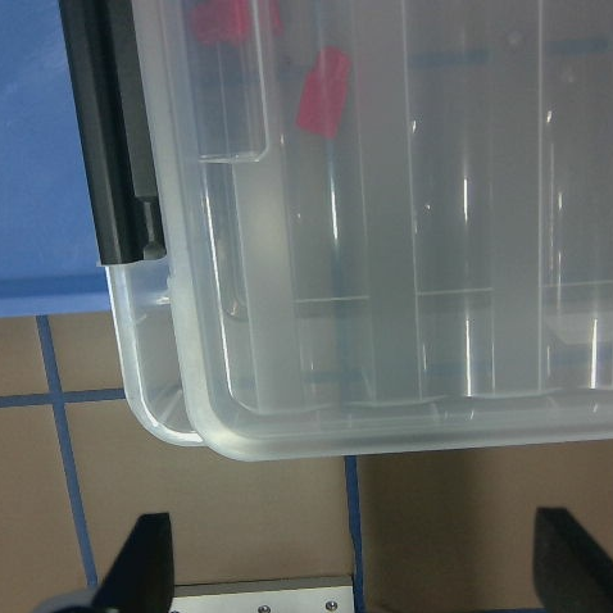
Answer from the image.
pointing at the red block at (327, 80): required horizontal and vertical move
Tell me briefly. Correction is 0.2 centimetres left and 15.3 centimetres up.
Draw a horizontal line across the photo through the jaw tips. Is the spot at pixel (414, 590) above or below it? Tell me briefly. In the photo, the spot at pixel (414, 590) is below the jaw tips.
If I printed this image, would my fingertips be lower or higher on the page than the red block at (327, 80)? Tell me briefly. The fingertips are lower in the image.
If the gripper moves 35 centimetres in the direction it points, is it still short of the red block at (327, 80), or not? no
